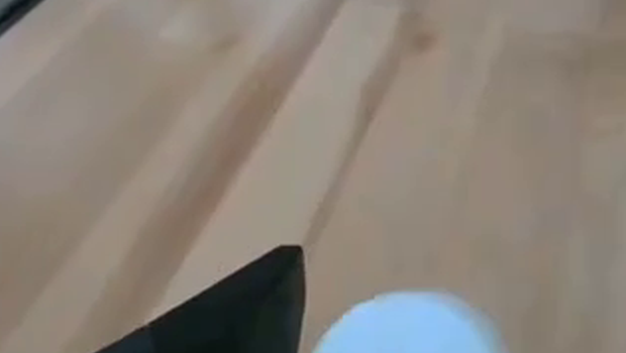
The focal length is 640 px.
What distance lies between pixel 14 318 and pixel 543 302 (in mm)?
192

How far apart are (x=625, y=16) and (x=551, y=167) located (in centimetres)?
11.9

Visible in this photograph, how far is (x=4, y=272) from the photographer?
26.9 cm

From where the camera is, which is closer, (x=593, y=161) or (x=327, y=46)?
(x=593, y=161)

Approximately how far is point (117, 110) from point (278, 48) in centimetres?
8.4

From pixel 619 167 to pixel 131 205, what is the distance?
0.204 metres

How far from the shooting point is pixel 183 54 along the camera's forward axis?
0.350m

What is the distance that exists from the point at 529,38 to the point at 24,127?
0.827 feet

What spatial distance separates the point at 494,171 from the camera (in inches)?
10.32

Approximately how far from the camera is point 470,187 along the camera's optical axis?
259 millimetres

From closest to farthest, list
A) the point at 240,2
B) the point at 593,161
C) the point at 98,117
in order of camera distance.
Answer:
the point at 593,161, the point at 98,117, the point at 240,2

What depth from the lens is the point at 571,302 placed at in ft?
0.709

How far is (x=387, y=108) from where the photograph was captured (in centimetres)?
29.8

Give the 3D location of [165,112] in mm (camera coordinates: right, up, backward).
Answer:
(-69, 31, -320)

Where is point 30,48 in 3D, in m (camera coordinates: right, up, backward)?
(-0.152, 0.070, -0.374)

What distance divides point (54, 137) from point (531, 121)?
0.725ft

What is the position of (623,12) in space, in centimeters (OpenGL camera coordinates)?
(16.5, 8.7, -32.0)

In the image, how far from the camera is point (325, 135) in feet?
0.957

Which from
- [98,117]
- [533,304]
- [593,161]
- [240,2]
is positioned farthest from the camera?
[240,2]

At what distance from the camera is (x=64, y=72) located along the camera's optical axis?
354mm

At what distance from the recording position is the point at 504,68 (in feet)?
1.000

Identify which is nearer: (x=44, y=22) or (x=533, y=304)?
(x=533, y=304)

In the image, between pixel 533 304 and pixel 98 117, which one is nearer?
pixel 533 304
